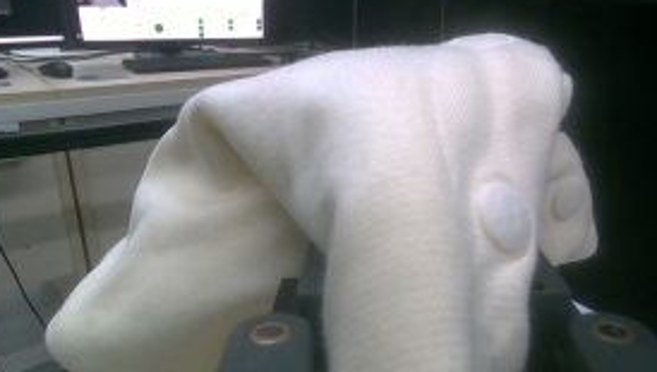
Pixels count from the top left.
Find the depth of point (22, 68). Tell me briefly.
Point (22, 68) appears at a camera distance of 138.3 cm.
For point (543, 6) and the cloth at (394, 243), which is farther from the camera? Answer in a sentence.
When point (543, 6) and the cloth at (394, 243) are compared by camera distance, the farther is point (543, 6).
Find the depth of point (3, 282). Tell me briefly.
The range from the camera to point (3, 282) is 129.9 cm.
